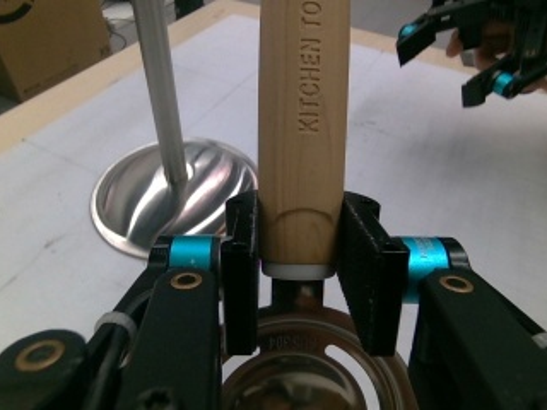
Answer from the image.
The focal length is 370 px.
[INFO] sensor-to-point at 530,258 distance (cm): 29.9
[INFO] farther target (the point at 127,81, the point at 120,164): point at 127,81
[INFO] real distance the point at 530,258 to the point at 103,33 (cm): 192.3
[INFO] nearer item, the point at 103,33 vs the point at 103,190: point at 103,190
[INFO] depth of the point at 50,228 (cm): 28.5
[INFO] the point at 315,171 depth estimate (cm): 8.7
